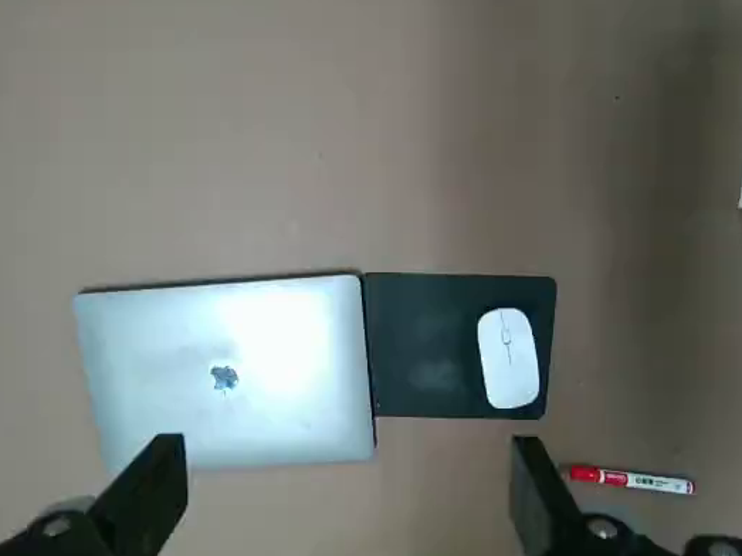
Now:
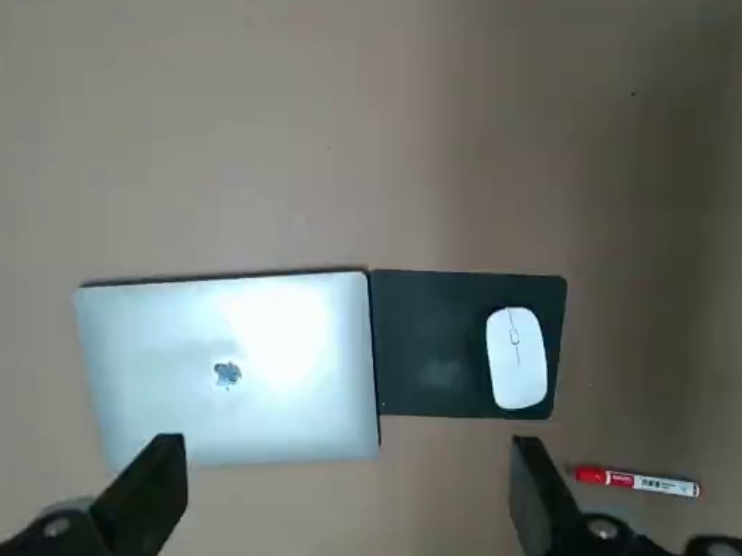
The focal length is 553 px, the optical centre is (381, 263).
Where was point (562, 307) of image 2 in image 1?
[552, 307]
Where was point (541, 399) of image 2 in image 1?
[533, 398]
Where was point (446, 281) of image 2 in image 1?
[438, 283]
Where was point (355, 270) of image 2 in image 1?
[349, 273]
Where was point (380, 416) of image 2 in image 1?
[376, 417]
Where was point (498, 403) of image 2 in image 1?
[492, 403]
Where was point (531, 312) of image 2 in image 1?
[522, 313]
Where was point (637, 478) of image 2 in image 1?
[630, 476]
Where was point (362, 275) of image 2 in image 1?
[356, 279]
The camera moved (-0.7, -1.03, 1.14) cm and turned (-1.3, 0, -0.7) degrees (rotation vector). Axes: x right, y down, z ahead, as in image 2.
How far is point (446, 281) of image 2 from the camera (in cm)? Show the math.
Same point in image 1: (438, 283)
Lens distortion: small
Without the rotation = (438, 283) rotated by (1.3, 0, 0.7) degrees = (438, 271)
Disparity in y = 271 - 281 = -10 px
Pixels from centre = 271 - 263 = 8 px
Depth = (focal length * move down - pixels from centre * move ahead) / disparity = (553 * (-1.03) - 8 * 1.14) / (-10) = (-569.59 - 9.12) / (-10) = -578.71 / (-10) = 57.9 cm
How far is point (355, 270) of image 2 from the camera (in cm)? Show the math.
Same point in image 1: (349, 273)
Lens distortion: small
Without the rotation = (349, 273) rotated by (1.3, 0, 0.7) degrees = (349, 260)
Disparity in y = 260 - 270 = -10 px
Pixels from centre = 260 - 263 = -3 px
Depth = (focal length * move down - pixels from centre * move ahead) / disparity = (553 * (-1.03) - (-3) * 1.14) / (-10) = (-569.59 - (-3.42)) / (-10) = -566.17 / (-10) = 56.6 cm
